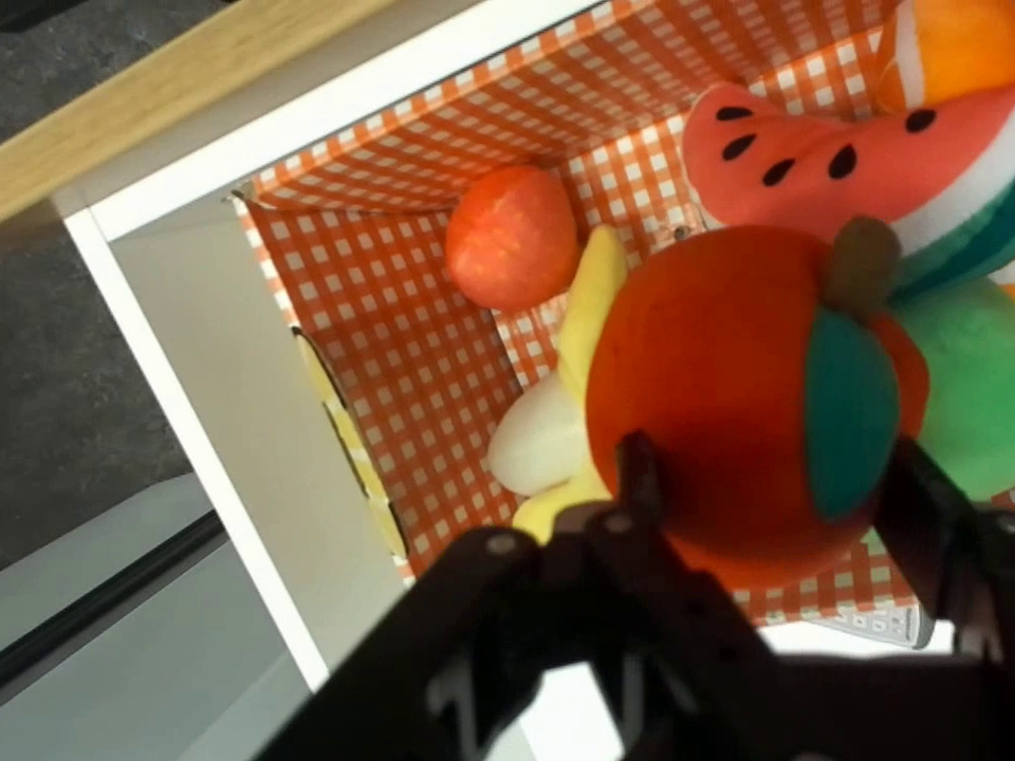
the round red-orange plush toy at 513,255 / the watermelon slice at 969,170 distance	16.0 centimeters.
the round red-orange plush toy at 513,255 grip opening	4.8 centimeters.
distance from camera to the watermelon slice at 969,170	17.7 centimeters.
